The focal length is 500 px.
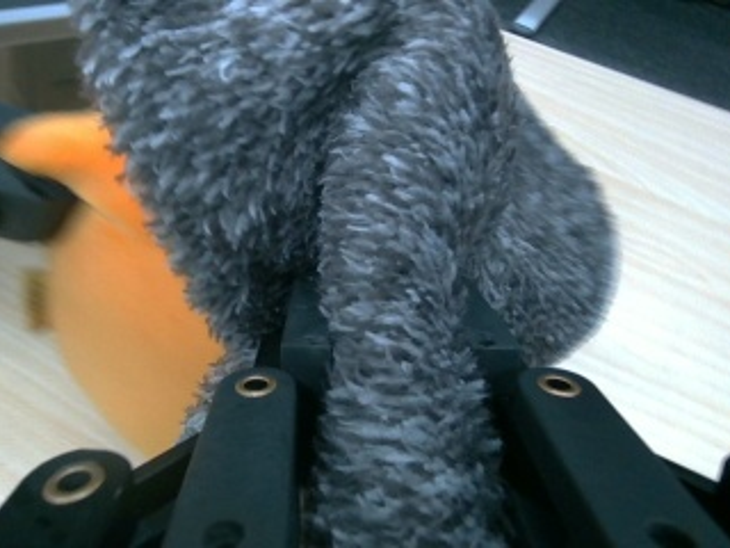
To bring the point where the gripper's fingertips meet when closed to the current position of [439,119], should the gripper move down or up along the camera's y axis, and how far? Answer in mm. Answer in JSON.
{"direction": "up", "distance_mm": 31}

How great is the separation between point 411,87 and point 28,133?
0.090 m

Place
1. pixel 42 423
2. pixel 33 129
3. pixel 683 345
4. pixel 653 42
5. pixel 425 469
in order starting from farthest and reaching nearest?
pixel 653 42
pixel 683 345
pixel 42 423
pixel 33 129
pixel 425 469

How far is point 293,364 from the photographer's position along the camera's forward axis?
74 mm

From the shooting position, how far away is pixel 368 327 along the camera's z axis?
7.3 centimetres

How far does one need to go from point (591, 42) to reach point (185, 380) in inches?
73.95

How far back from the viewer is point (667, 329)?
0.890 feet

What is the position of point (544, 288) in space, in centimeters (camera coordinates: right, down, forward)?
(4.3, 0.4, 12.3)

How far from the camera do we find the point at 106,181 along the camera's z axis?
10.9 cm

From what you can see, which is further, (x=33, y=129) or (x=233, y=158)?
(x=33, y=129)

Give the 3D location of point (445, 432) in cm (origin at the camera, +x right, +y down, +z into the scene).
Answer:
(1.1, 2.2, 6.8)

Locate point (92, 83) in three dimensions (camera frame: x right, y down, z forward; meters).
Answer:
(-0.040, -0.028, 0.070)

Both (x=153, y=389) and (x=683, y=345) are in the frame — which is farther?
(x=683, y=345)

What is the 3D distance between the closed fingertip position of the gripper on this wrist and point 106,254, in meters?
0.065

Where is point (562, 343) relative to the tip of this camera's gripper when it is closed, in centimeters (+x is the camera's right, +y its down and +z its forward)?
(4.8, 1.1, 1.6)

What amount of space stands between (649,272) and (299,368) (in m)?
0.277

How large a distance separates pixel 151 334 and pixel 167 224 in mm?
34

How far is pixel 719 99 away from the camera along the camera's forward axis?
154.8 cm

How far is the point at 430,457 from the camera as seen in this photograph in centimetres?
6.6

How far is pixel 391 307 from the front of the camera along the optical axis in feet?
0.242

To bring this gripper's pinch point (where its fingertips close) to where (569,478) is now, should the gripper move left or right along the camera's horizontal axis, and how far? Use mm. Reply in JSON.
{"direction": "right", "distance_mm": 21}

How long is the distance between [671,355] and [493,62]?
0.776 feet

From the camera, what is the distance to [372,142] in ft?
0.254

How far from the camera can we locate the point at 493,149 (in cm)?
8.8

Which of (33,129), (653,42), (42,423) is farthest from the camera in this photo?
(653,42)

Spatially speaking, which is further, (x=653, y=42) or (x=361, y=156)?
(x=653, y=42)

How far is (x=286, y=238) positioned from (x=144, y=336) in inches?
1.65
